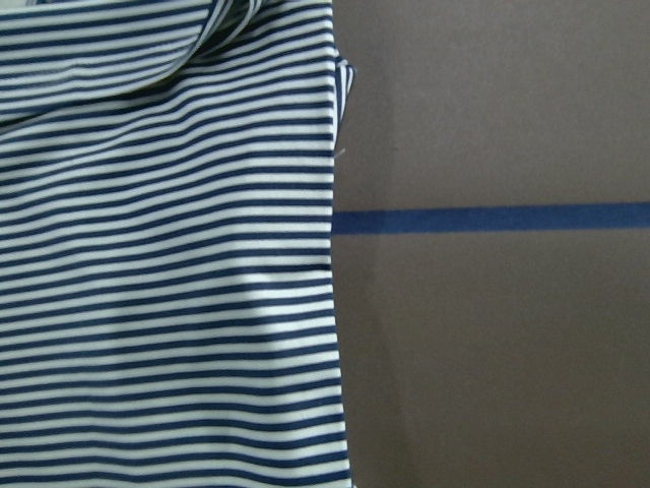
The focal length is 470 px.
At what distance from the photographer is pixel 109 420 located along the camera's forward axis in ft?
0.656

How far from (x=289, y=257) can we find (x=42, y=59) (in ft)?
0.499

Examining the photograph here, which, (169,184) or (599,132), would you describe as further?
(169,184)

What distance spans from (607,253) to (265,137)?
14.5 cm

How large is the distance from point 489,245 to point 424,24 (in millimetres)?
99

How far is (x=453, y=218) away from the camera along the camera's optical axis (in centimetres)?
19.3

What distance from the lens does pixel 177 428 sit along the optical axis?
19.7cm

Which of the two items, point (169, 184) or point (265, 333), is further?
point (169, 184)

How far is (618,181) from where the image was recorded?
0.609ft

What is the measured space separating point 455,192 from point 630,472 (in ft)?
0.406

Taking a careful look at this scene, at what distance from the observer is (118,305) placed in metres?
0.207

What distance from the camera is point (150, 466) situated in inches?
7.68

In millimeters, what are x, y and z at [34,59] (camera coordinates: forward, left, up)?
(219, 137, 86)

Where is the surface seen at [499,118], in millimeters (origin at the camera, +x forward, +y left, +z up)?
(195, -72, 51)

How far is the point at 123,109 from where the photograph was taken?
21.7cm

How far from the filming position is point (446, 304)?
19.0 cm

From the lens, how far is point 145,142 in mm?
214

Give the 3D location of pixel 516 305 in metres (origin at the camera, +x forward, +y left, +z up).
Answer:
(0.186, -0.075, -0.025)

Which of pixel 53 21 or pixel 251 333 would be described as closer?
pixel 251 333

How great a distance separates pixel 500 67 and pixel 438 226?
0.072 m
